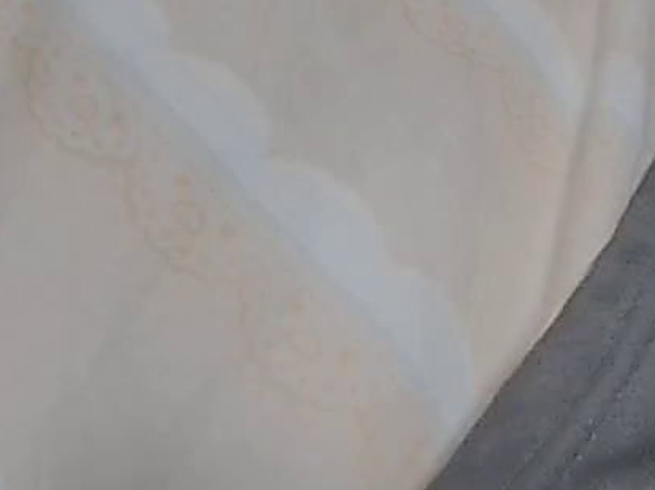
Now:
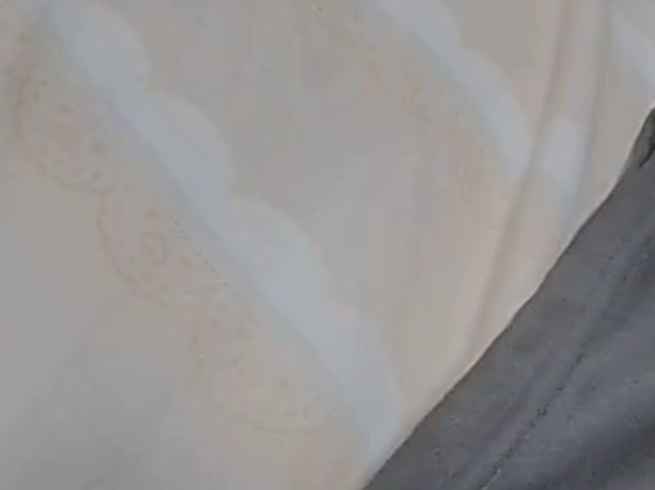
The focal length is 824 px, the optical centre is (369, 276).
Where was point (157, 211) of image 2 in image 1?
[190, 179]
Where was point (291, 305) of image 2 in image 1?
[345, 270]
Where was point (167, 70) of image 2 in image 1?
[188, 30]
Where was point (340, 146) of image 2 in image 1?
[382, 97]
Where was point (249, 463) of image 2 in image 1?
[314, 448]
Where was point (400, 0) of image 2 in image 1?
out of view
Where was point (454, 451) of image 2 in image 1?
[540, 416]
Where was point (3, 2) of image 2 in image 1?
out of view
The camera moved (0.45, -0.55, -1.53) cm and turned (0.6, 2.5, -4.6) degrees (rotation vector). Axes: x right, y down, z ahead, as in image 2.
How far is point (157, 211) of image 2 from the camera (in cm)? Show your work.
Same point in image 1: (190, 179)
Lens distortion: small
Without the rotation = (190, 179) rotated by (-0.6, -2.5, 4.6) degrees = (160, 171)
Parallax in y = 171 − 211 = -40 px
Pixels from centre = 171 − 276 = -105 px
Depth = (focal length × move down − pixels from centre × move ahead) ÷ parallax = (824 × (-0.55) − (-105) × (-1.53)) ÷ (-40) = (-453.2 − 160.65) ÷ (-40) = -613.85 ÷ (-40) = 15.3 cm
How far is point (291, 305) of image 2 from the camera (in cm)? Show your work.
Same point in image 1: (345, 270)
Lens distortion: small
Without the rotation = (345, 270) rotated by (-0.6, -2.5, 4.6) degrees = (309, 275)
Parallax in y = 275 − 305 = -30 px
Pixels from centre = 275 − 276 = -1 px
Depth = (focal length × move down − pixels from centre × move ahead) ÷ parallax = (824 × (-0.55) − (-1) × (-1.53)) ÷ (-30) = (-453.2 − 1.53) ÷ (-30) = -454.73 ÷ (-30) = 15.2 cm
